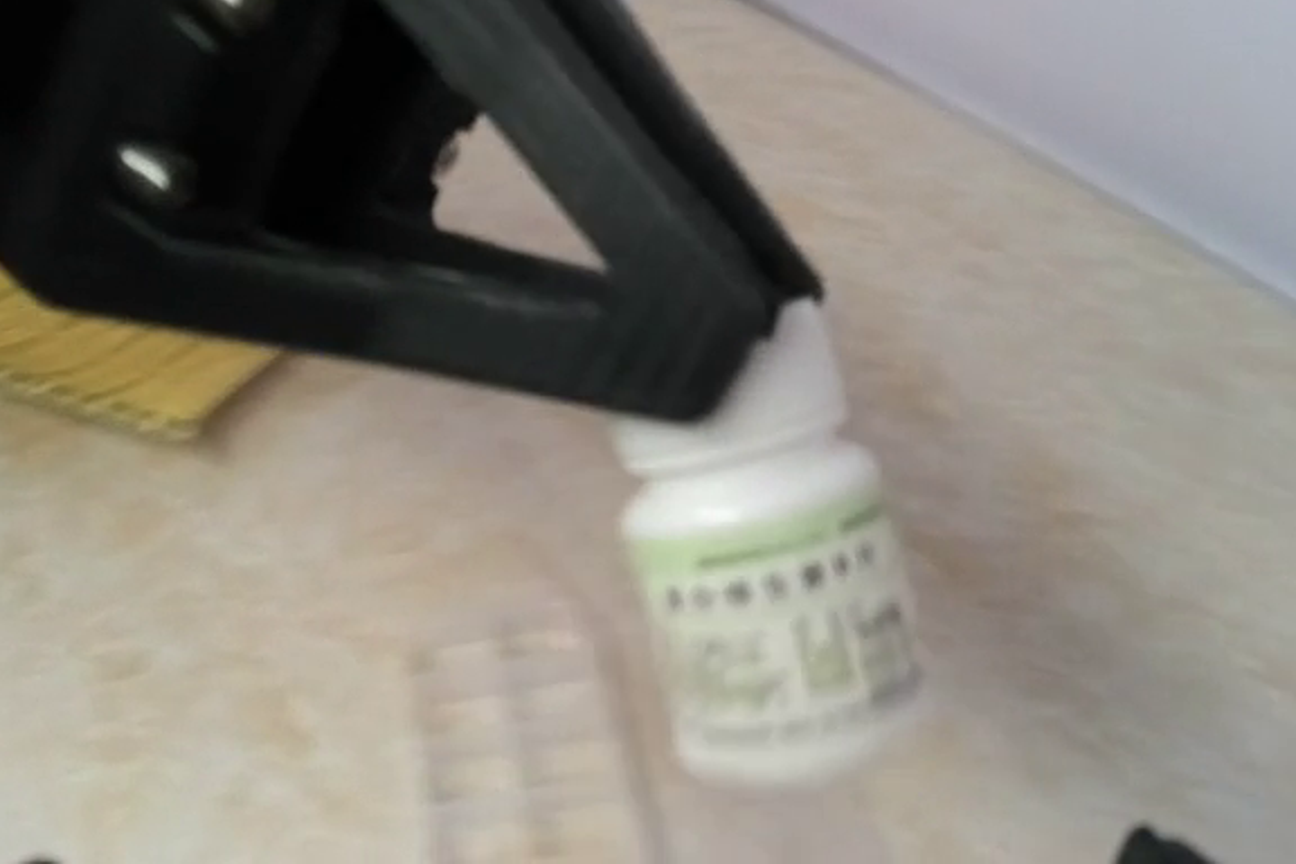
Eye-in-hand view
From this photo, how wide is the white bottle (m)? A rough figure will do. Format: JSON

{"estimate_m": 0.03}

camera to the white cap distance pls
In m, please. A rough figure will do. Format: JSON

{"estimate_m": 0.11}

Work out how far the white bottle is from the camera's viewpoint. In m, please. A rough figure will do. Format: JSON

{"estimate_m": 0.11}

